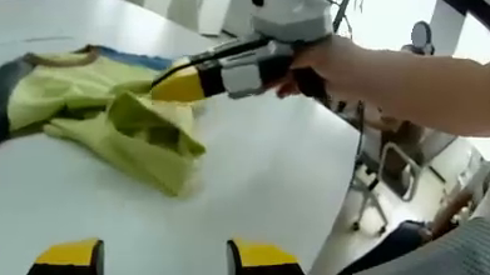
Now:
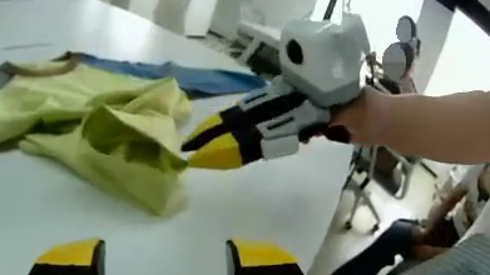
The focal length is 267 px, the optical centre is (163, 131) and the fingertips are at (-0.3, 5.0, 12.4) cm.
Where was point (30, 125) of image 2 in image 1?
[55, 110]
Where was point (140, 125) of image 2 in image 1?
[162, 111]
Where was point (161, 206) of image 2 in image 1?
[178, 186]
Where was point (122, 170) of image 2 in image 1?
[143, 152]
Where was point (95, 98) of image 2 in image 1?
[116, 87]
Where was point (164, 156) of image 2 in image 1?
[183, 142]
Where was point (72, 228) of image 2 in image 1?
[91, 209]
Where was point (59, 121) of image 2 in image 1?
[83, 108]
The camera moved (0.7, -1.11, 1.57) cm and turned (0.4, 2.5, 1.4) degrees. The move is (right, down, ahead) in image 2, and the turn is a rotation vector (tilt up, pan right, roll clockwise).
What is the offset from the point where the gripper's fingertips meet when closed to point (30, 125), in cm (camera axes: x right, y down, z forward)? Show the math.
Same point in image 1: (55, 110)
Lens distortion: too large to triangulate
Estimated depth ~ 24.6 cm
Right of the camera ~ -13.4 cm
Down from the camera ~ -0.6 cm
From the fingertips = (right, down, depth) - fingertips = (-13.4, -0.6, 24.6) - (-0.3, 5.0, 12.4) = (-13.1, -5.6, 12.2) cm
Between the fingers? no
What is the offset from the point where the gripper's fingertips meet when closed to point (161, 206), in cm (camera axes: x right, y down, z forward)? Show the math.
Same point in image 1: (178, 186)
Lens distortion: small
Corrected for the turn = (178, 186) rotated by (-0.4, -2.5, -1.4) degrees = (168, 188)
Disparity in y = 188 - 206 = -18 px
Pixels from centre = 188 - 131 = 57 px
Depth = (focal length * move down - pixels from centre * move ahead) / disparity = (267 * (-1.11) - 57 * 1.57) / (-18) = (-296.37 - 89.49) / (-18) = -385.86 / (-18) = 21.4 cm
Right of the camera = (x - centre x) * depth / focal length = (161 - 163) * 21.4 / 267 = -0.2 cm
Down from the camera = (y - centre y) * depth / focal length = (206 - 131) * 21.4 / 267 = 6.0 cm
From the fingertips = (right, down, depth) - fingertips = (-0.2, 6.0, 21.4) - (-0.3, 5.0, 12.4) = (0.1, 1.0, 9.0) cm
Between the fingers? no
